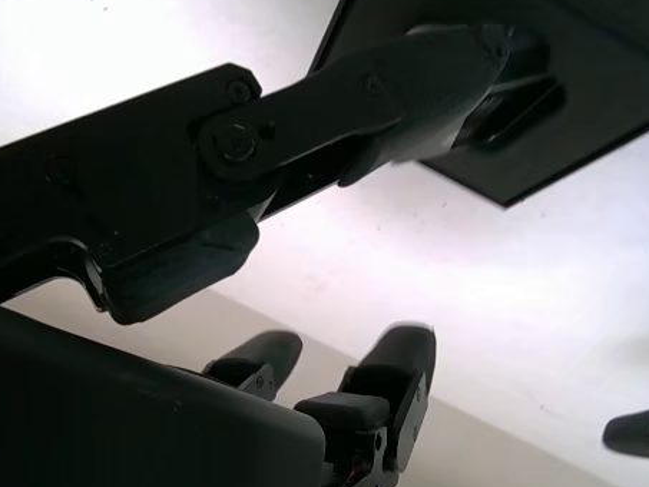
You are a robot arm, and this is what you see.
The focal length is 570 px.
[request] Between the surface at (154, 6) and the surface at (343, 301), what's the distance?
[reply] about 32 cm
[request] Please tell me the depth of the surface at (497, 451) as seen from the camera.
[reply] about 76 cm
[request] Give me the depth of the surface at (400, 199).
[reply] about 31 cm
[request] Is it the surface at (603, 43) or the surface at (489, 343) that's closer to the camera?
[reply] the surface at (603, 43)
[request] Give me the direct distance from the surface at (400, 199) to the surface at (497, 451).
[reply] about 58 cm
